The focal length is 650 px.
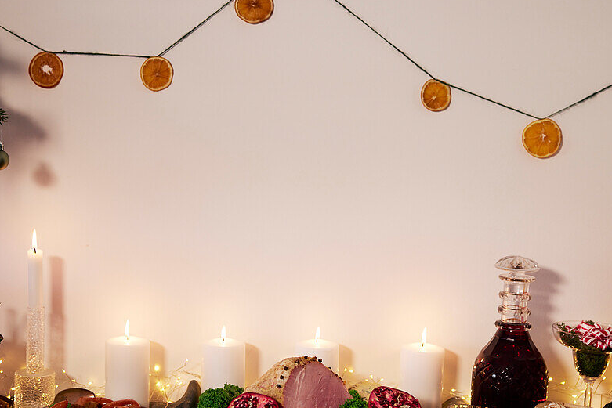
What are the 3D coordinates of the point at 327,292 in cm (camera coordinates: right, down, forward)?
(5, 22, 160)

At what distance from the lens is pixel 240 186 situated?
160 cm

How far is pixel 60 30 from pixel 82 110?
20 cm

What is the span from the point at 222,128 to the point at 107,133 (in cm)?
28

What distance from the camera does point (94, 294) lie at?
160cm

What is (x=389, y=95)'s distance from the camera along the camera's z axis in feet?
5.21

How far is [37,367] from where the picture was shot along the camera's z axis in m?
1.45

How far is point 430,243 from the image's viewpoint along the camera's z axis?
1.60 metres

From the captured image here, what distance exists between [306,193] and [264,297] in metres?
0.28

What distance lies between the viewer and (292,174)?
5.23 feet

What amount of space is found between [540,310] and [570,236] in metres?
0.19

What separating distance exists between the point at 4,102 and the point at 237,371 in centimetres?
87

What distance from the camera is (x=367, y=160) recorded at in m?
1.59

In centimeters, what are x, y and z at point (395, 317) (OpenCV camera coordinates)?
(22, 28, 161)

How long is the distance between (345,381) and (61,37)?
1.09 meters

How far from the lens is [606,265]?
5.23 feet

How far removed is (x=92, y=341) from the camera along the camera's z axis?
1.61 m

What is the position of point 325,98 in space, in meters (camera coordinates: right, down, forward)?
(0.05, -0.25, 1.59)
